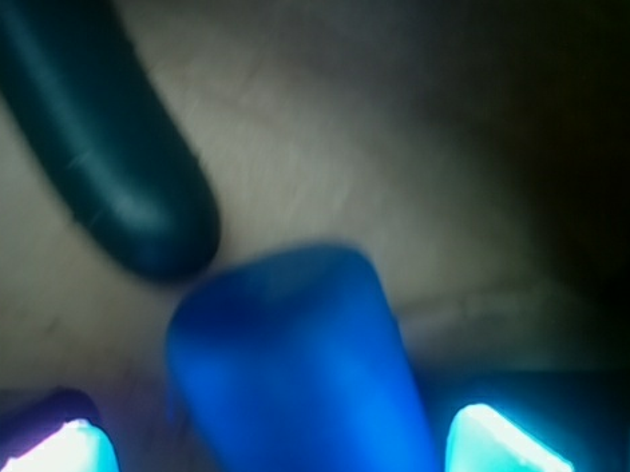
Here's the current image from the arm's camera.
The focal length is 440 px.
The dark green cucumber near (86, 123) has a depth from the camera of 69 mm.
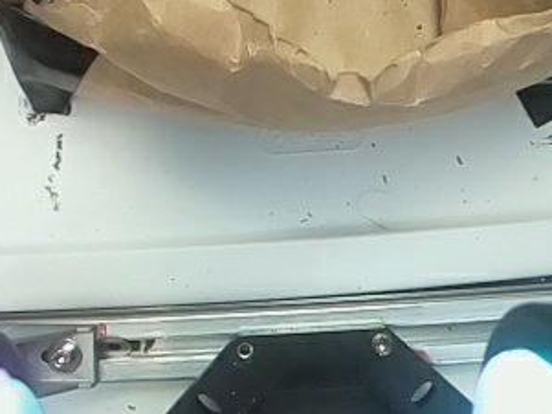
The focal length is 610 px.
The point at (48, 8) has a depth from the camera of 175 mm.
